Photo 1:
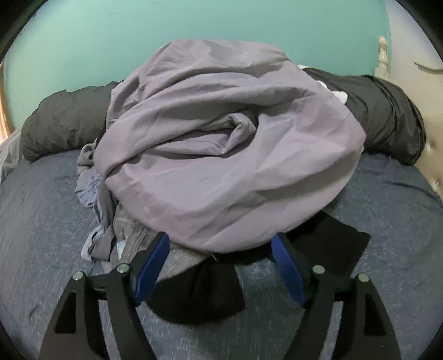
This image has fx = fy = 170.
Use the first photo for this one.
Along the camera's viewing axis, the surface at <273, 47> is 0.26 metres out.
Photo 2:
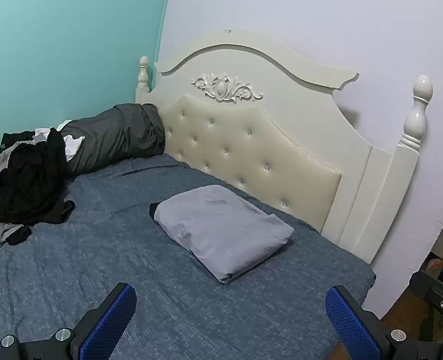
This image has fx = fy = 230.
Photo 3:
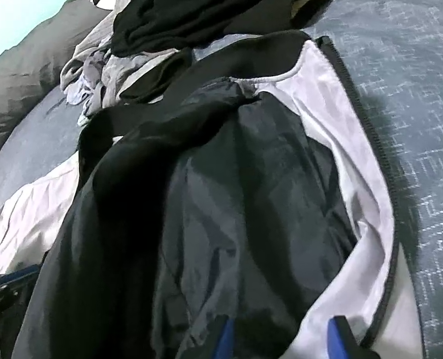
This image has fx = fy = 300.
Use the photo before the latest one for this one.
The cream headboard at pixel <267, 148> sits 0.76 metres from the camera.
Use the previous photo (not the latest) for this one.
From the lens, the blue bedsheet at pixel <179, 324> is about 0.38 metres away.
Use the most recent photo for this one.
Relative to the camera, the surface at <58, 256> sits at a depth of 0.13 metres.
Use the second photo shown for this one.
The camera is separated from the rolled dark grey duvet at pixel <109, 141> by 0.98 metres.
